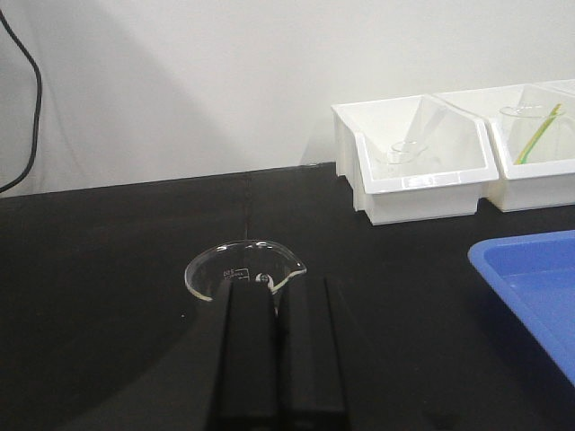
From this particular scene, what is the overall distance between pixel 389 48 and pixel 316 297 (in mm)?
708

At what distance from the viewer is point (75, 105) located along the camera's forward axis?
744 millimetres

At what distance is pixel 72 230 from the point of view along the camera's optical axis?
0.633 metres

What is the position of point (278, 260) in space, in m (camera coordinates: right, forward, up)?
(0.000, 0.335, -0.049)

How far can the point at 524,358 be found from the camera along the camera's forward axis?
33.6cm

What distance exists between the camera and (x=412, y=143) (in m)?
0.706

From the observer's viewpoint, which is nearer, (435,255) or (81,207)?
(435,255)

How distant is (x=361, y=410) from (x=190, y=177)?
0.755 m

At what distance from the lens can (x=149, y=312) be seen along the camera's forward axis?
17.18 inches

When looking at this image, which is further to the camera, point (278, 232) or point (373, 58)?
point (373, 58)

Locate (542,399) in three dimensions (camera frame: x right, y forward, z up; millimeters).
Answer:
(179, 302, -138)

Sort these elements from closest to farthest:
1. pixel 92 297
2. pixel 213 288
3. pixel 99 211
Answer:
pixel 213 288, pixel 92 297, pixel 99 211

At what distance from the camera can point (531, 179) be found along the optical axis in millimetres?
518

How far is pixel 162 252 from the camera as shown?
1.791 feet

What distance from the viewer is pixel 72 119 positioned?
753mm

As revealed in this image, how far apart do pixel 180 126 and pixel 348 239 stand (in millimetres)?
387

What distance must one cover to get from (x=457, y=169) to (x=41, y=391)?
1.684 feet
